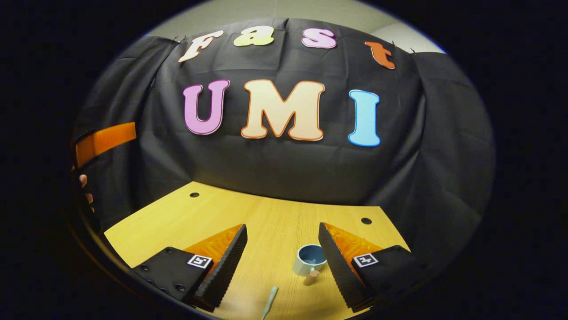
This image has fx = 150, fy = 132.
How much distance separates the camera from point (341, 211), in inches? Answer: 23.9 in.
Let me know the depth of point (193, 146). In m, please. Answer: 0.620 m.
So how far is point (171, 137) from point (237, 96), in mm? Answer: 421 mm.
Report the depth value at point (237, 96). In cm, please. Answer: 56.7 cm.
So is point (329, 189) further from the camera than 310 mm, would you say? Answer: Yep.
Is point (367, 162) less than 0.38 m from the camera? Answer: Nope.
